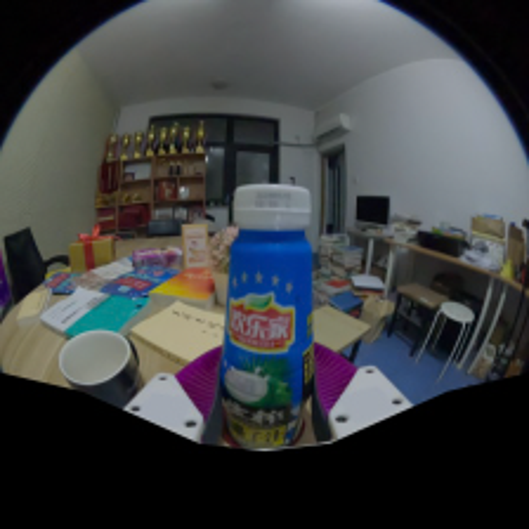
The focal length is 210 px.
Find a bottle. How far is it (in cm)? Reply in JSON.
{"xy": [268, 367], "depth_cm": 9.1}
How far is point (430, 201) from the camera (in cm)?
144.9
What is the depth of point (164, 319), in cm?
28.4
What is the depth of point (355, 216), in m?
2.617
